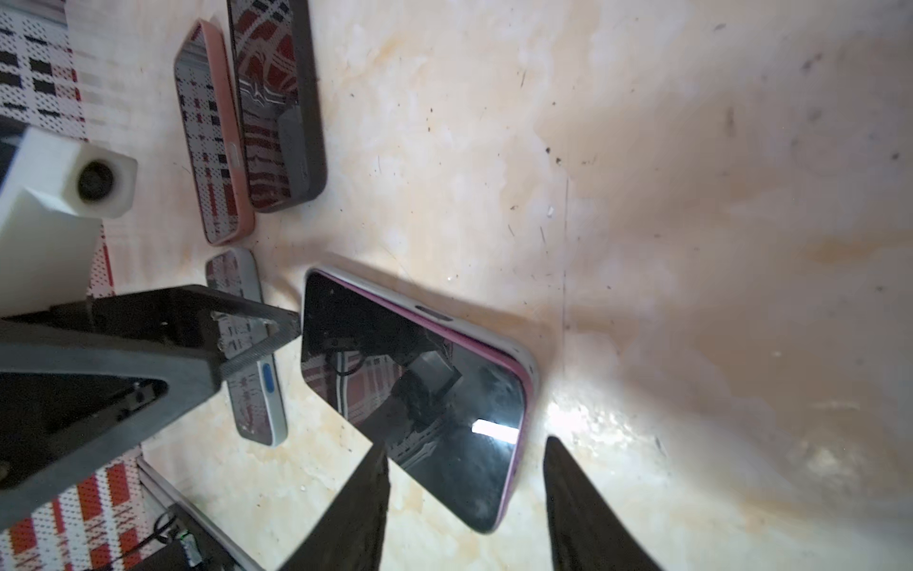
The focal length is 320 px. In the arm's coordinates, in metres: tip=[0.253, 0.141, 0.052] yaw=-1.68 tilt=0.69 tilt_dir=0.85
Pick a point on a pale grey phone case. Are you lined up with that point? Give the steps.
Pale grey phone case: at (529, 360)
Spot straight below the gripper: (507, 414)
Gap right in the picture ≈ 0.004 m
Gap up in the picture ≈ 0.017 m
Picture right, in the arm's axes = (cos(yaw), sin(yaw)) = (cos(-1.68), sin(-1.68)) = (-0.109, -0.994)
Picture up, in the arm's axes = (-sin(yaw), cos(yaw)) = (0.994, -0.109)
Move = gap right × picture right + gap up × picture up = 0.004 × (-0.109, -0.994) + 0.017 × (0.994, -0.109) = (0.016, -0.006) m
Target = tip + move = (0.253, 0.141) + (0.016, -0.006) = (0.269, 0.135) m
Distance to move = √(0.016² + (-0.006)²) = 0.017 m
Lined up (within 0.02 m)? 0.017 < 0.02, so yes
